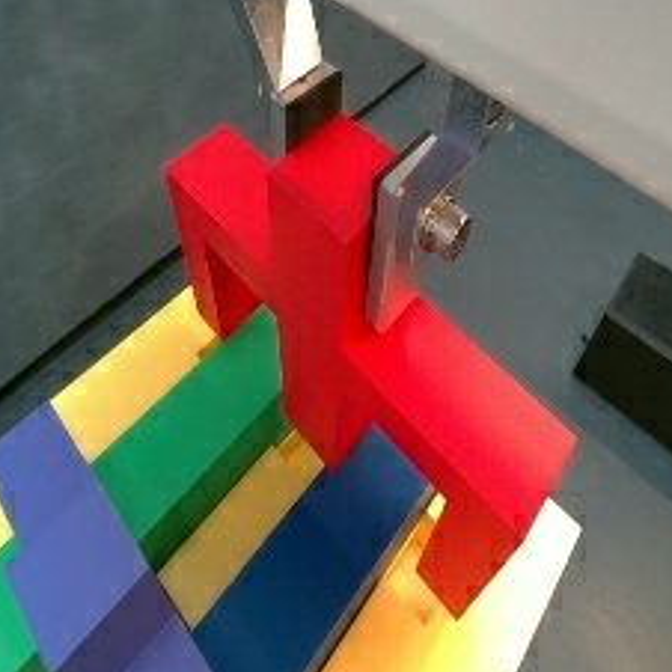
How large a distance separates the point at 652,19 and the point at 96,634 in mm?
151

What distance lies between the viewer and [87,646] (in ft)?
0.400

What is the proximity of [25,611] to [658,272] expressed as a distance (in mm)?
405

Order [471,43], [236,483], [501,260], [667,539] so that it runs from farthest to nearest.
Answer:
1. [501,260]
2. [667,539]
3. [236,483]
4. [471,43]

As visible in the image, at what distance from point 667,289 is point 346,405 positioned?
30.3 centimetres

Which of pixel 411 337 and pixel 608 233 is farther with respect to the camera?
pixel 608 233

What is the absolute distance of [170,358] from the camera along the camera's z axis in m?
0.258

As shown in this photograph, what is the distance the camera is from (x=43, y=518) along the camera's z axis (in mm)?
165

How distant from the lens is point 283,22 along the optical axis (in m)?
0.121

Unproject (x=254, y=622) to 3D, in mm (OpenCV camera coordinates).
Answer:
(-30, 79, 167)

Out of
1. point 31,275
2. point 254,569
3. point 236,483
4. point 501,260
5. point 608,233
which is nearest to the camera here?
point 254,569

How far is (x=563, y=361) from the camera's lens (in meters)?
0.347

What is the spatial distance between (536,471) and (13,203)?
33.5cm

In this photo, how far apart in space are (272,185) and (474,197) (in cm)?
34.7

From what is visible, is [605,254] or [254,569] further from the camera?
[605,254]

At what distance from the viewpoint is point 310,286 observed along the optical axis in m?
0.138

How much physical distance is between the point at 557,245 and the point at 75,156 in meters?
0.389

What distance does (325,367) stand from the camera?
153mm

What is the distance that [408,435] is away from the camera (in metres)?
0.136

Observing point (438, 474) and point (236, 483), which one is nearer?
point (438, 474)

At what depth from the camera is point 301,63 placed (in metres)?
0.131

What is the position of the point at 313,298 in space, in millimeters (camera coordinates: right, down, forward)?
(-7, -8, 139)

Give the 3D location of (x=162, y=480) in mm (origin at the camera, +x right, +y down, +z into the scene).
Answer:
(-74, 46, 193)
